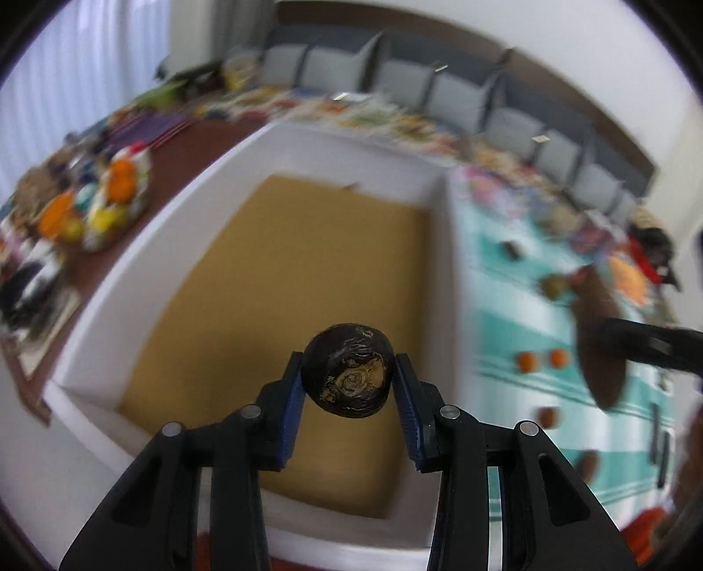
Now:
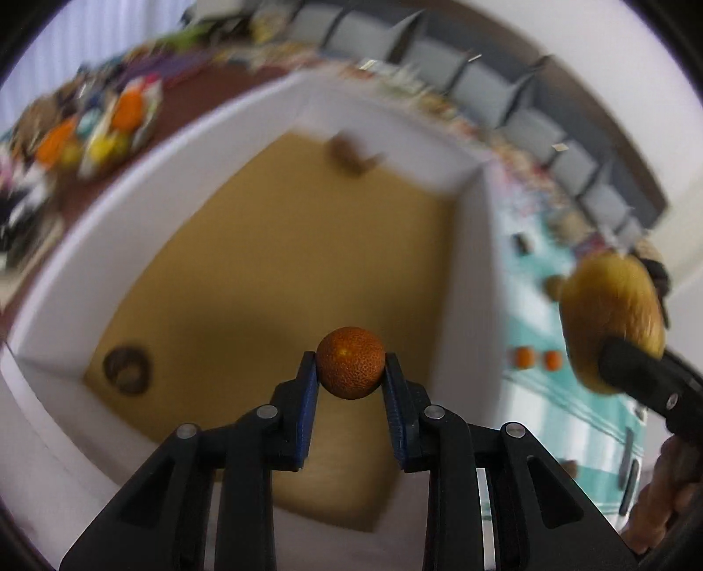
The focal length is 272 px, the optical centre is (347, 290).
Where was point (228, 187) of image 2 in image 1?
[221, 243]
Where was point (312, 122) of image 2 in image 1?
[291, 167]
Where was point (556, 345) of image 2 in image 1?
[560, 343]
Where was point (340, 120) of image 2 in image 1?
[316, 162]
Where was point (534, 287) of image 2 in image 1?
[530, 288]
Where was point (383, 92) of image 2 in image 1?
[357, 122]
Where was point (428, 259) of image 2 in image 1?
[416, 282]
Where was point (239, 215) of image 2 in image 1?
[235, 268]
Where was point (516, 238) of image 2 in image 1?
[506, 243]
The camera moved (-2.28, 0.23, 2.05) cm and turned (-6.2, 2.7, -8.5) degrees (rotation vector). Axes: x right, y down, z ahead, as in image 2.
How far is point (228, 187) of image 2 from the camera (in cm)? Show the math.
In image 1: (221, 243)
Lens distortion: too large to triangulate
Depth by eye ≈ 27.7 cm
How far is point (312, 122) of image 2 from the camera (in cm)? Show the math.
In image 1: (291, 167)
Lens distortion: too large to triangulate
Depth by eye ≈ 36.3 cm
